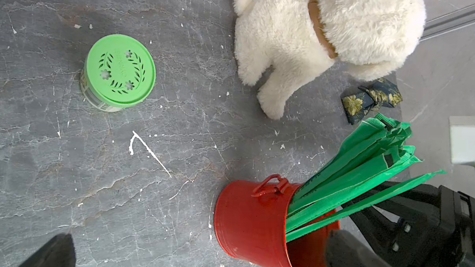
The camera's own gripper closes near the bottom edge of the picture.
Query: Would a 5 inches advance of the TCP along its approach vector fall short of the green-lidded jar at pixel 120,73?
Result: yes
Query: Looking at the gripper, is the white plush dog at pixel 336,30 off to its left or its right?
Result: right
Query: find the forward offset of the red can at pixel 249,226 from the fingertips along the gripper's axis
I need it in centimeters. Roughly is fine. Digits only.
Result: 14
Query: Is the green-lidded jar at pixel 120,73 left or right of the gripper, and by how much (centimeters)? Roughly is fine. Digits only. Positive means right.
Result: -8
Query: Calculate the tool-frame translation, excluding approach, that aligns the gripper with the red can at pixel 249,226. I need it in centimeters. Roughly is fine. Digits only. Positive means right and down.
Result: (5, 15)
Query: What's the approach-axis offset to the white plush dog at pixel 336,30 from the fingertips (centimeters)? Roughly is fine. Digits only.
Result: 26
